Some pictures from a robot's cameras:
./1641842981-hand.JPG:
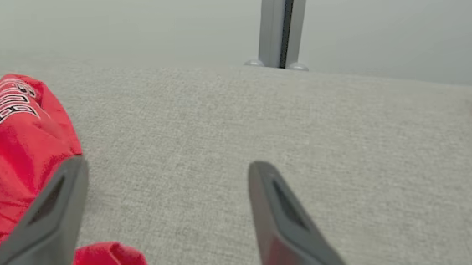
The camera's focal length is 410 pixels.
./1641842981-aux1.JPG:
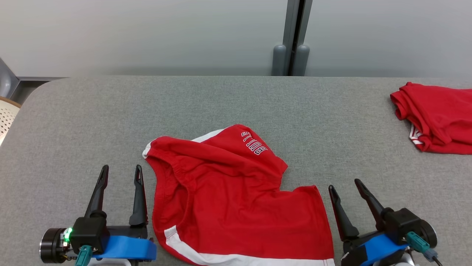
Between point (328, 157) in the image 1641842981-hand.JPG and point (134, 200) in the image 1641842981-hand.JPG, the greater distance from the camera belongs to point (328, 157) in the image 1641842981-hand.JPG.
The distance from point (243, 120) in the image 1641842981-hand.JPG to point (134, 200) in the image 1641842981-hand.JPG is 4.2 inches.
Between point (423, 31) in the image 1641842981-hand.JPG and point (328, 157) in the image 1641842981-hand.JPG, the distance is 17.1 inches.
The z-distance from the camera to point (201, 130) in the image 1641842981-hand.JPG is 11.0 inches.
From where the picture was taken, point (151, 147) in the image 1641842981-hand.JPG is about 10.2 inches away.
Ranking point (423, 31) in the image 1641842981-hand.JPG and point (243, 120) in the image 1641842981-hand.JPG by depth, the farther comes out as point (423, 31) in the image 1641842981-hand.JPG.
